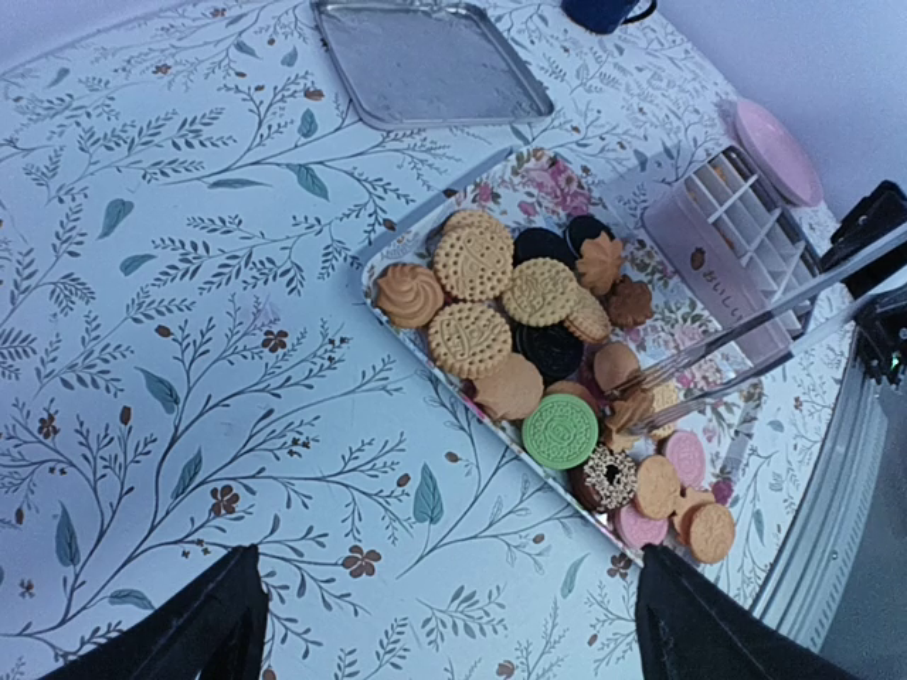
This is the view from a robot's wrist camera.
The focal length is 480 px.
1. On which side, left or right, of the fingers is the tray at pixel [420, 64]? Tell me briefly.
Looks like left.
2. From the fingertips, how far forward (along the gripper axis) is the tray at pixel [420, 64]? Tell me briefly.
That'd be 383 mm.
